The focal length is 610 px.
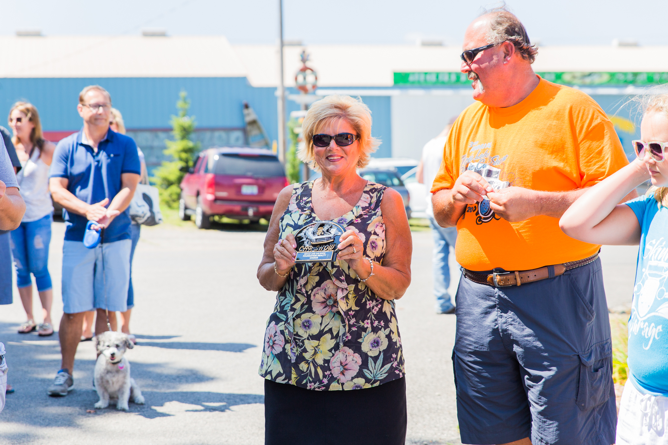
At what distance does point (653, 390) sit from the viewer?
1915mm

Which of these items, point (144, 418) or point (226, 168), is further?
point (226, 168)

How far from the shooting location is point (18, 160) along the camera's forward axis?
12.3 ft

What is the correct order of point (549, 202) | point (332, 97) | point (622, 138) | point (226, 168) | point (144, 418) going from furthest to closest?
point (622, 138), point (226, 168), point (144, 418), point (332, 97), point (549, 202)

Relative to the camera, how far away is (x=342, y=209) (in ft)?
8.80

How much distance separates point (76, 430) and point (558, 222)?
10.2 feet

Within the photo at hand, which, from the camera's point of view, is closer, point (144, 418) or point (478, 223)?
point (478, 223)

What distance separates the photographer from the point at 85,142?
4.48 meters

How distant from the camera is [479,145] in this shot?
258 centimetres

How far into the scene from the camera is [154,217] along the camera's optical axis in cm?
570

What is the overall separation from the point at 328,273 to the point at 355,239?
0.29m

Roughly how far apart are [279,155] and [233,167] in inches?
333

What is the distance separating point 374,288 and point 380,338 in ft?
0.74

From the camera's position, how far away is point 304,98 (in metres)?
15.5

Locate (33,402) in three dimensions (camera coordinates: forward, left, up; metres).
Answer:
(4.21, 2.08, -1.24)

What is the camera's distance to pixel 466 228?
2619 mm

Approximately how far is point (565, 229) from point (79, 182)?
3.57m

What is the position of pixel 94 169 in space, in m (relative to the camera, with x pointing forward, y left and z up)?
(4.49, 1.76, 0.39)

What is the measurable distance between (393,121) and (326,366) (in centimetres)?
2909

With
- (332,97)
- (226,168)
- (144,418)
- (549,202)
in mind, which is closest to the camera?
(549,202)

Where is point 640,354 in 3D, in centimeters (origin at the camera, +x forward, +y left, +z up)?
(196, -98, -42)

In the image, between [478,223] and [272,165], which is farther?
[272,165]

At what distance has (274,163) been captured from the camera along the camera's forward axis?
49.4ft
